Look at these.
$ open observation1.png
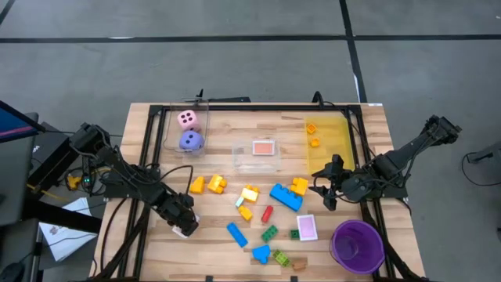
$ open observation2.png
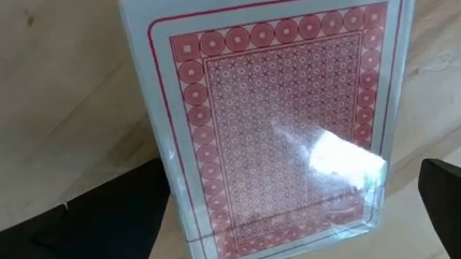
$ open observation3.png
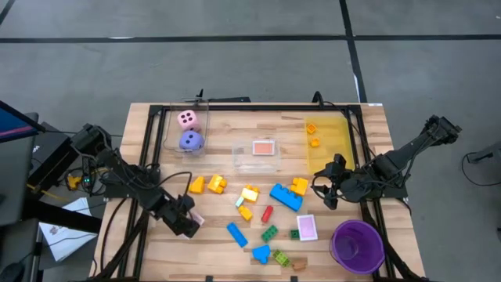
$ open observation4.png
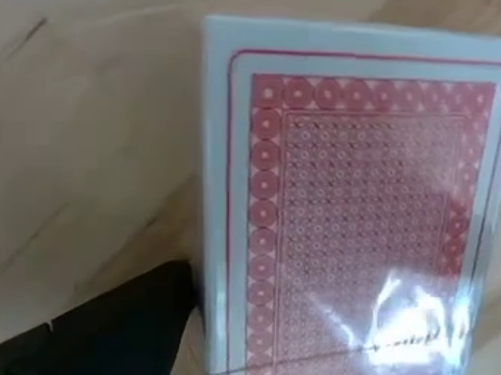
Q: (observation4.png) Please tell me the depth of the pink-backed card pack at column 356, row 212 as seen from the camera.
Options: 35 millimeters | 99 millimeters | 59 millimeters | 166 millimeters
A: 99 millimeters
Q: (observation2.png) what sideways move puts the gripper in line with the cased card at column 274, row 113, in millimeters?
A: Left 8 millimeters.
